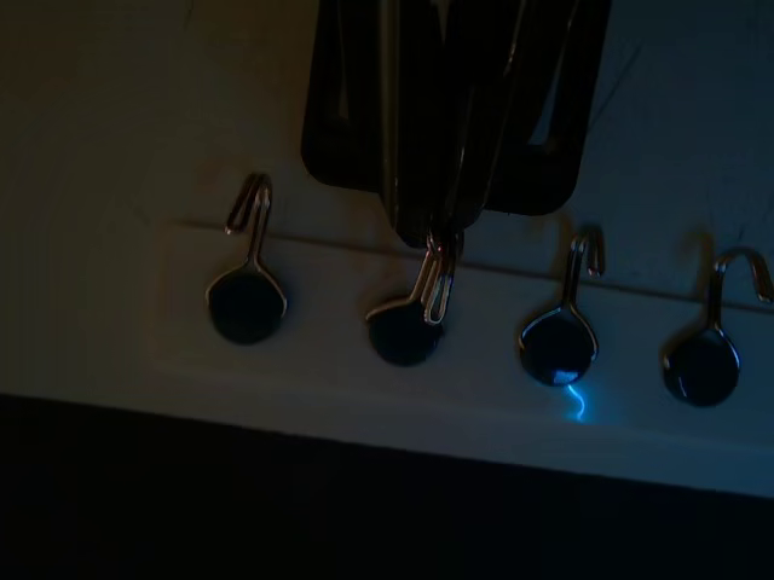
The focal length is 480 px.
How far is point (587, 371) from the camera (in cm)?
13.5
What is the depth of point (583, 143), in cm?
11.1
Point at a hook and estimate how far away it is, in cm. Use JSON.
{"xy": [589, 238], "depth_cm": 12.9}
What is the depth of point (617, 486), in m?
0.142
